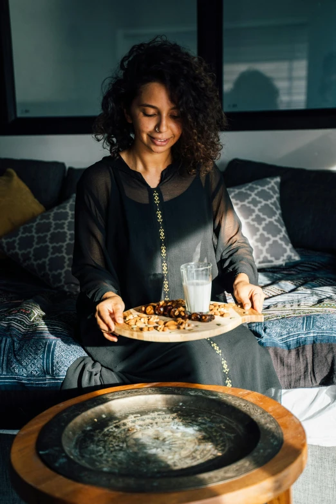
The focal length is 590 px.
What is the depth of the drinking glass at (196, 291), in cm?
147.3
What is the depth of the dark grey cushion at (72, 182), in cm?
301.2
